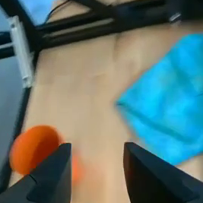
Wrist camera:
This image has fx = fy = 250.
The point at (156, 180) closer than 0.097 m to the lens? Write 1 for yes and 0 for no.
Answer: 1
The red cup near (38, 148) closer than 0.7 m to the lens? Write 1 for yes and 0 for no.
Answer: 1
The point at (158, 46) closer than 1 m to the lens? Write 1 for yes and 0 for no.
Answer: 1
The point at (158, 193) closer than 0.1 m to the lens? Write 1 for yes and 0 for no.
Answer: 1
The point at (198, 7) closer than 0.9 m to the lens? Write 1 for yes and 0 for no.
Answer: 1
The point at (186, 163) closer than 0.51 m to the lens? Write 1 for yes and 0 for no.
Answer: 1
